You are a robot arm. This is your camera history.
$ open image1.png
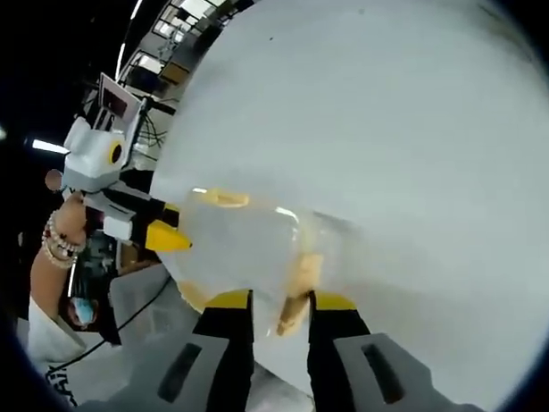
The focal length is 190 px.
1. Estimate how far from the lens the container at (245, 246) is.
approx. 23.9 centimetres
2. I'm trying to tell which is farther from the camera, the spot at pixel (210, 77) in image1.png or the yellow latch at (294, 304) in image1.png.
the spot at pixel (210, 77) in image1.png
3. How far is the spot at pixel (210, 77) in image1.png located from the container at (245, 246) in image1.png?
approx. 54.6 centimetres
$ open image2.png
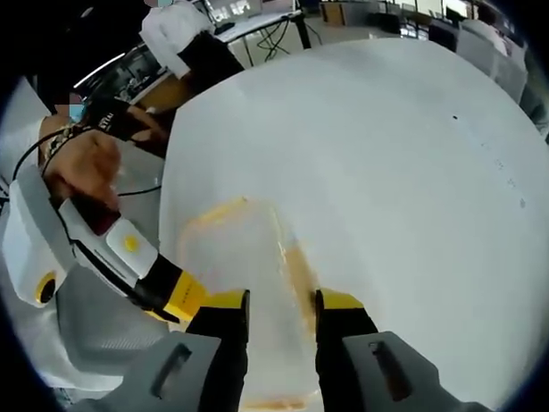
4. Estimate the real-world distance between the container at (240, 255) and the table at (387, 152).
approx. 23.6 centimetres
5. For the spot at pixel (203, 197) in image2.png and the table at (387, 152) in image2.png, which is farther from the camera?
the spot at pixel (203, 197) in image2.png
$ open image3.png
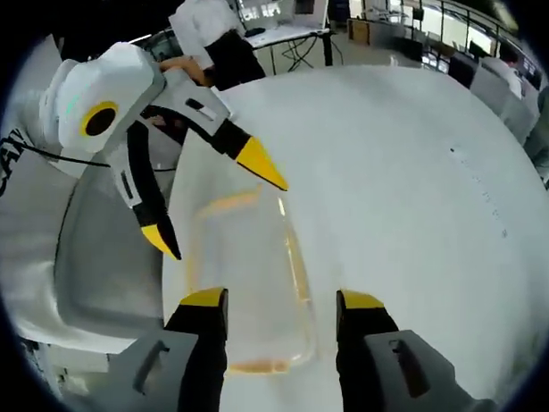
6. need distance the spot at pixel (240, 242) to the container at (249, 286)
approx. 6.2 centimetres
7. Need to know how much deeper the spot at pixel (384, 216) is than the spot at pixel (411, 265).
approx. 4.3 centimetres
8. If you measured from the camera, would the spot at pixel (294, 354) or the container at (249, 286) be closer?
the spot at pixel (294, 354)
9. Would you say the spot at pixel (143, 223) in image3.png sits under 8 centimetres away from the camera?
no
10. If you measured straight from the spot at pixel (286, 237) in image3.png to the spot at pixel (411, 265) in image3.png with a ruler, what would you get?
approx. 17.2 centimetres
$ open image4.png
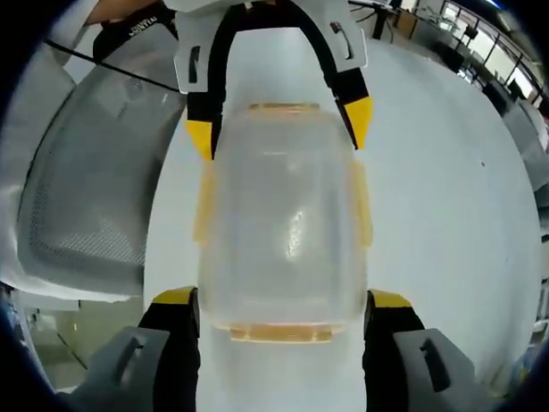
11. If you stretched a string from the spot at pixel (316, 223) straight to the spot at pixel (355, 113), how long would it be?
approx. 9.9 centimetres
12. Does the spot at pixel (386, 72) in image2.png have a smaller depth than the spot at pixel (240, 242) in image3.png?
no
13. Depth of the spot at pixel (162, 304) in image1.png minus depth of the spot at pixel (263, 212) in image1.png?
approx. 10.2 centimetres
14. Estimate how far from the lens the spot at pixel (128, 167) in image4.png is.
approx. 20.9 centimetres
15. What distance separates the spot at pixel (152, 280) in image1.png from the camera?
approx. 38.9 centimetres
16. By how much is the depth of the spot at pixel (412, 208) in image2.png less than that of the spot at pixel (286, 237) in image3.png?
6.6 centimetres
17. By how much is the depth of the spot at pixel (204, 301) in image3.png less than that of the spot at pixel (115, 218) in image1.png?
5.4 centimetres
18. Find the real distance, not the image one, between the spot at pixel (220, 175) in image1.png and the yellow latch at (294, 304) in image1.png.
approx. 24.5 centimetres
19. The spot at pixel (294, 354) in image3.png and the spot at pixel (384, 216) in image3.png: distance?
approx. 20.9 centimetres
